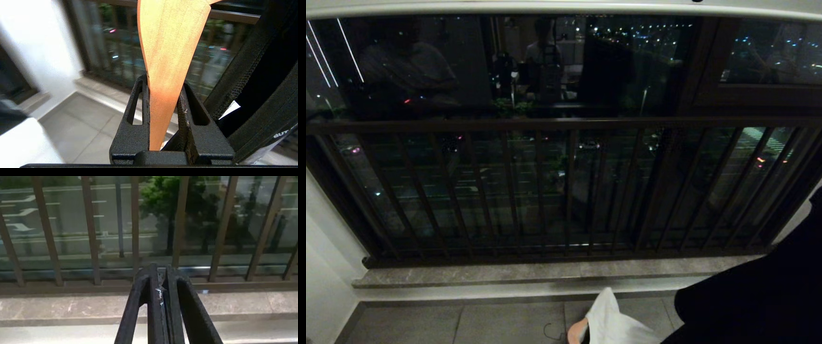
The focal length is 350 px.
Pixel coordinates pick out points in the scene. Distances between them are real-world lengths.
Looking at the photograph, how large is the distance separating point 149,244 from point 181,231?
10.9 centimetres

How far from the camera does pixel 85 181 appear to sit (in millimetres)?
886

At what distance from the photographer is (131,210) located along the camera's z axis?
37.81 inches

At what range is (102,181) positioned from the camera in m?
0.903

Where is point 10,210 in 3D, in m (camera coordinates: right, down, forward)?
(-0.383, -0.138, 0.947)

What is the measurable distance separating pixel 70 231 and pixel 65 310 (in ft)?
0.865

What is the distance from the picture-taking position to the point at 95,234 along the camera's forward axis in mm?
998

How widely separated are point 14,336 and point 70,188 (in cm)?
59.3

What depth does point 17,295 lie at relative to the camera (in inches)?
43.74

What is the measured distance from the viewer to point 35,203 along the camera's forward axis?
935 mm

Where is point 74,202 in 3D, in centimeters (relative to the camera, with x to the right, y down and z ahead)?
(-20.1, -15.5, 94.1)

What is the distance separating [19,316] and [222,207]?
2.301ft

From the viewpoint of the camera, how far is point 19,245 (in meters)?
1.037

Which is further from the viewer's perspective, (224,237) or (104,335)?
(104,335)

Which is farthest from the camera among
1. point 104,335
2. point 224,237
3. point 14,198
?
point 104,335

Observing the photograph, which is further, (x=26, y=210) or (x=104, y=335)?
(x=104, y=335)

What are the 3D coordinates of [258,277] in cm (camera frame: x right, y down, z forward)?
(35.9, 5.7, 115.7)

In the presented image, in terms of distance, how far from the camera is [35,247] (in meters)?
1.044

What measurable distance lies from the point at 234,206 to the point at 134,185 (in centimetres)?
29.0

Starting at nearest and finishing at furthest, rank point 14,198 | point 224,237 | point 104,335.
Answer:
point 14,198
point 224,237
point 104,335

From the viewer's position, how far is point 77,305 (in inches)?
43.74

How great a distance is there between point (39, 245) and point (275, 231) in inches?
28.05
